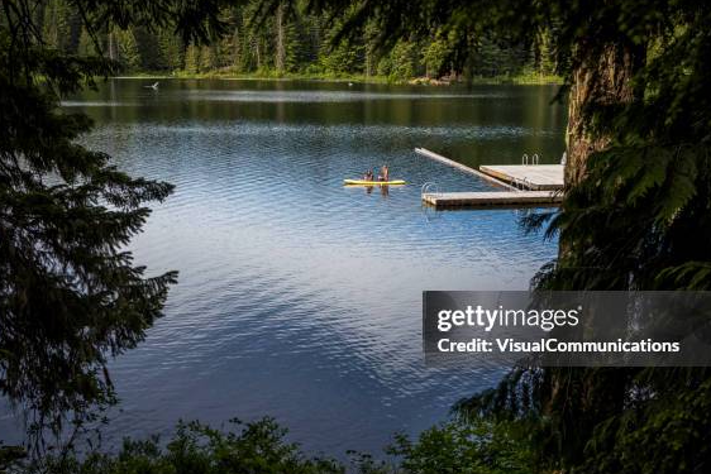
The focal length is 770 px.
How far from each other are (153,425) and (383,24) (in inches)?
509

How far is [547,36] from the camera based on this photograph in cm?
355

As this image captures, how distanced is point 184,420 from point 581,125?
12.6 m

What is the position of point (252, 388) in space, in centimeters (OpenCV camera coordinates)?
(-226, 333, 1683)

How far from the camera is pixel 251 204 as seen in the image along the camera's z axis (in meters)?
32.6

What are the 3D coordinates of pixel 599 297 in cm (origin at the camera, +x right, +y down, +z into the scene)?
(117, 29, 369)

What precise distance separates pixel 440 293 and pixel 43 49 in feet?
50.1

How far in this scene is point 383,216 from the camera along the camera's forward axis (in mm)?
31323

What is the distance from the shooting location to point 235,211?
102ft

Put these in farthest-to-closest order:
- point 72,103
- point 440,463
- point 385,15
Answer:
point 72,103, point 440,463, point 385,15

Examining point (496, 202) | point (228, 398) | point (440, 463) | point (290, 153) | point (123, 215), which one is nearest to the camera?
point (440, 463)

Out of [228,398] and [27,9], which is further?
[228,398]

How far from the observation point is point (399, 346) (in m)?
18.6

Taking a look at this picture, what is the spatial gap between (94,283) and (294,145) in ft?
120

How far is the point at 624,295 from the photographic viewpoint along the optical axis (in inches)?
143

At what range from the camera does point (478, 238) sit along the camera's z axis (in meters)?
28.4

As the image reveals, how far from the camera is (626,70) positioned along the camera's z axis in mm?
5233

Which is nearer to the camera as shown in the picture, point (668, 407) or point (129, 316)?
point (668, 407)

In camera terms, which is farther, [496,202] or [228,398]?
[496,202]

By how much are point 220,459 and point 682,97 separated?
7.98 meters

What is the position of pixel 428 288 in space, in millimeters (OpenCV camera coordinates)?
(2128, 1518, 22481)

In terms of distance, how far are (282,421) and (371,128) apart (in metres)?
43.3

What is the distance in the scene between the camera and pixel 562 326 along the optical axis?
4.21 m
